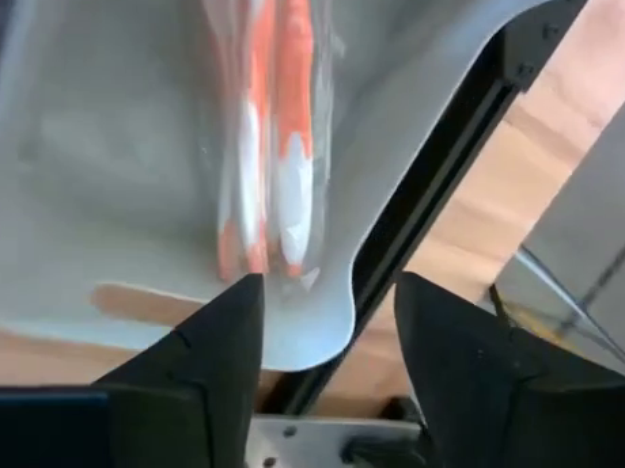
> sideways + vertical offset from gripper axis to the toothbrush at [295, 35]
1.1cm left / 6.1cm up
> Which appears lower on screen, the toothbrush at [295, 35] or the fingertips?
the fingertips
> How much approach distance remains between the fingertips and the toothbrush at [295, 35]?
~6.2cm
